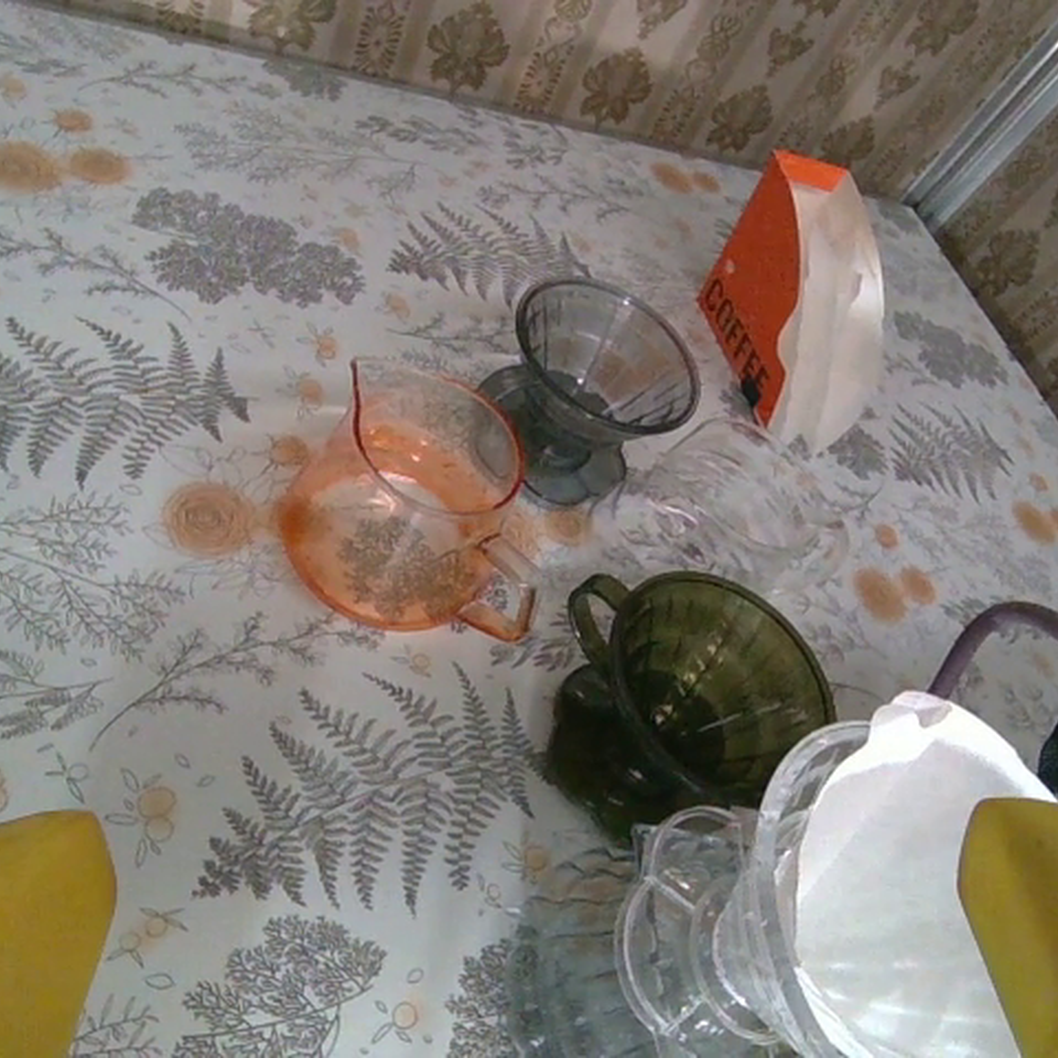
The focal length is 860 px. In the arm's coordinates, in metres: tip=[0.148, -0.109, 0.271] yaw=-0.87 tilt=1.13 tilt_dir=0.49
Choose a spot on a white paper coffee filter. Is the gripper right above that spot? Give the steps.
White paper coffee filter: pixel (895, 981)
Going straight down, the gripper lands at: (219, 1050)
Offset right in the image ≈ 0.130 m
Offset up in the image ≈ 0.004 m
Image right, in the arm's axes = (cos(yaw), sin(yaw)) = (cos(-0.87), sin(-0.87)) = (0.645, -0.764)
Image up, in the arm's axes = (-sin(yaw), cos(yaw)) = (0.764, 0.645)
Move = offset right × image right + offset up × image up = 0.130 × (0.645, -0.764) + 0.004 × (0.764, 0.645) = (0.087, -0.097) m
New position = tip + move = (0.148, -0.109) + (0.087, -0.097) = (0.235, -0.206) m
Distance to move = √(0.087² + (-0.097)²) = 0.130 m
Lined up (within 0.02 m)? 0.130 ≥ 0.02, so no
